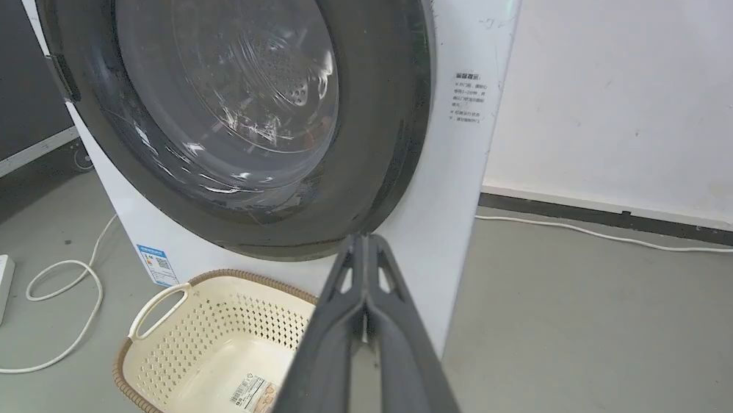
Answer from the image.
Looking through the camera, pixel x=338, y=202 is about 41 centimetres away.
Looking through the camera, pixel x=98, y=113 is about 48 centimetres away.
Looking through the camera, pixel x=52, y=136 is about 106 centimetres away.
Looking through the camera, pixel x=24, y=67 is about 95 centimetres away.
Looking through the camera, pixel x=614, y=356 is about 64 centimetres away.
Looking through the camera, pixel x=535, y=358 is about 64 centimetres away.
